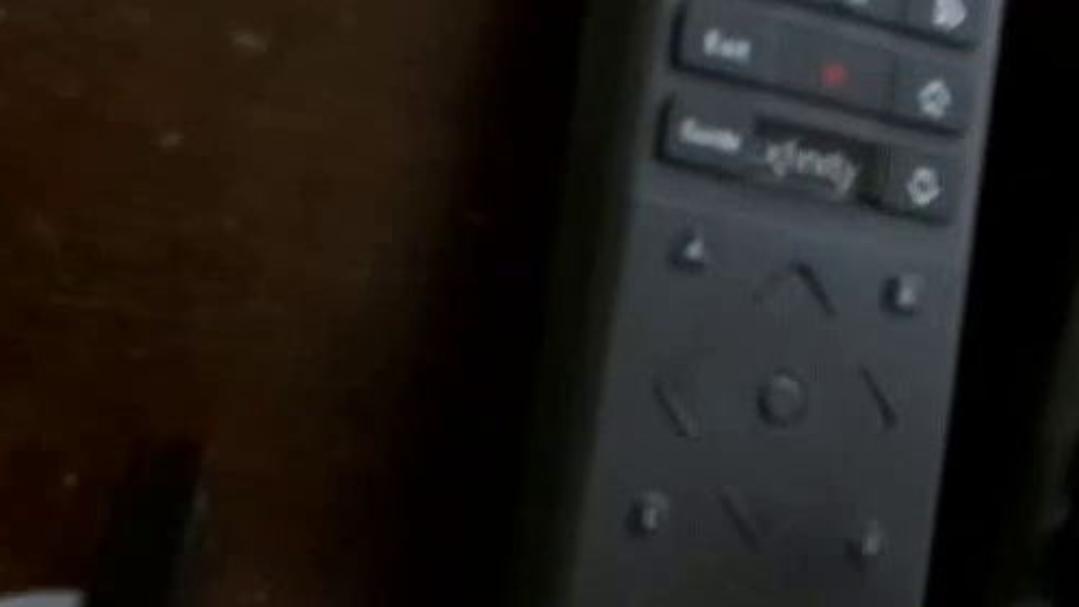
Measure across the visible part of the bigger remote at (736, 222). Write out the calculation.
Actual span ~ 4.2 cm
Opposite edges: (563, 199), (967, 253)
Span in pixels = sqrt((967 - 563)**2 + (253 - 199)**2) = 408 px
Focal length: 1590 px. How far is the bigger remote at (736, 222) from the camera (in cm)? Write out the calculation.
Depth = focal length * actual span / span in pixels = 1590 * 4.2 / 408 = 16.4 cm
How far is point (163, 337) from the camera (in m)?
0.158
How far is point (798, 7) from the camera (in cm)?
15.5
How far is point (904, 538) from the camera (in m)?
0.159
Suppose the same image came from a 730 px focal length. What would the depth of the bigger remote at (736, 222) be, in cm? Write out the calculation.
Depth = focal length * actual span / span in pixels = 730 * 4.2 / 408 = 7.5 cm
